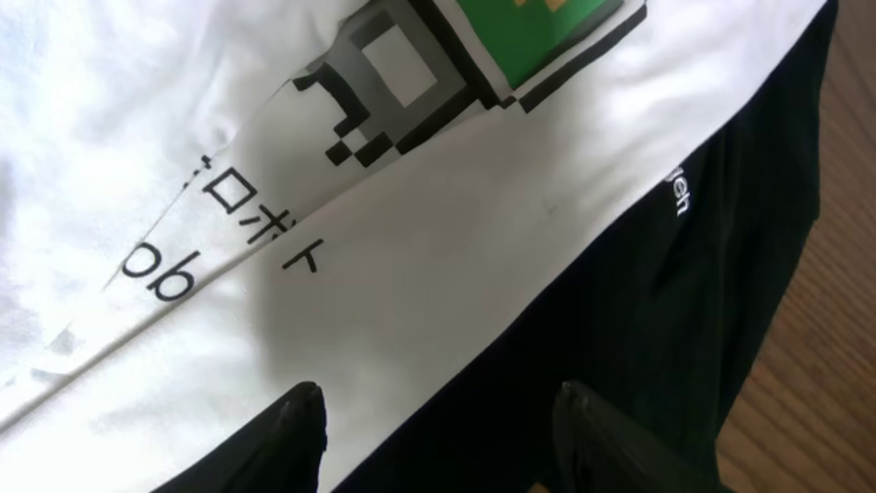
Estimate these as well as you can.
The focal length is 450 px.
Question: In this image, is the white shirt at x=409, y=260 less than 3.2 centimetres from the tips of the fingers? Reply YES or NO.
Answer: NO

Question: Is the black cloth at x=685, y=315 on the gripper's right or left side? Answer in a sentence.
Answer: Aligning the TCP with the black cloth at x=685, y=315 requires a shift to the right.

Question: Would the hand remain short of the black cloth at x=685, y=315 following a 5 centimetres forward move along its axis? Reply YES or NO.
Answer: YES

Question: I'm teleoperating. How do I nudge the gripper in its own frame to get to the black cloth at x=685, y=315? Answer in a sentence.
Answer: The hand-frame displacement from the fingertips to the black cloth at x=685, y=315 is 9.9 centimetres right, 3.2 centimetres down and 7.8 centimetres forward.

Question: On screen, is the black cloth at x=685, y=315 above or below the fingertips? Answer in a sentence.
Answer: The black cloth at x=685, y=315 appears above the fingertips in the photo.

